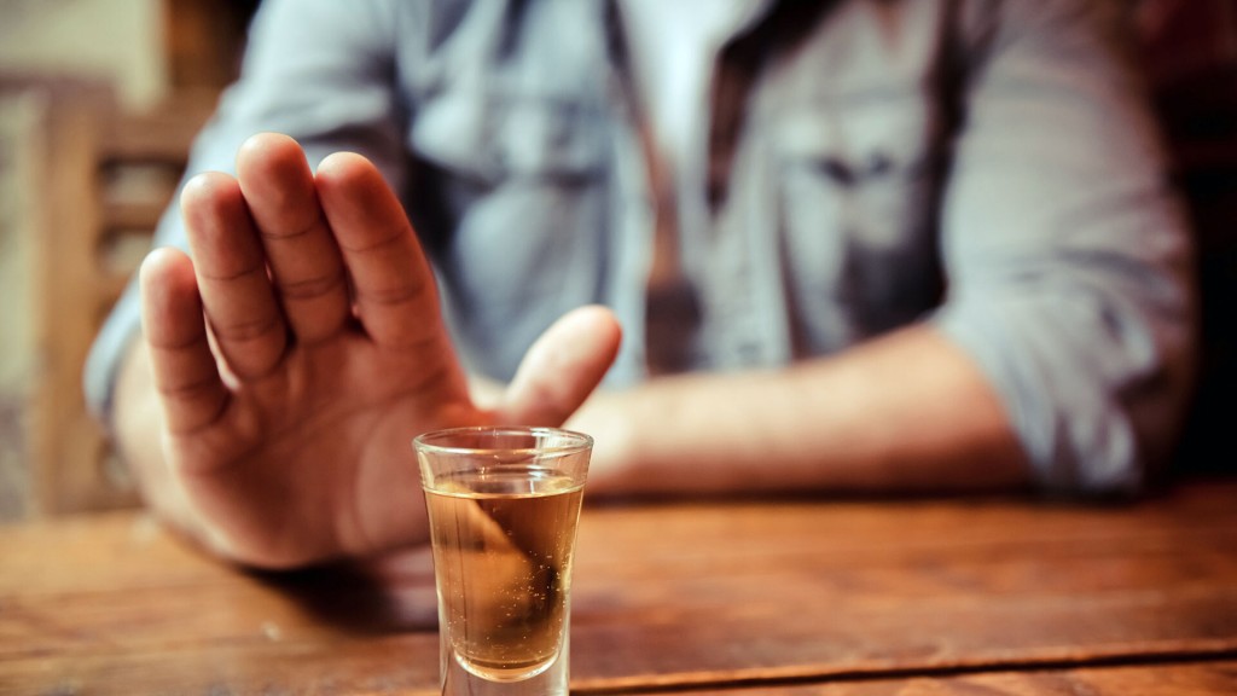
how long the shot glass at (503, 554) is? Spell it out.

three inches

For this image, determine the depth of the shot glass at (503, 554). Spell it out.

twelve inches

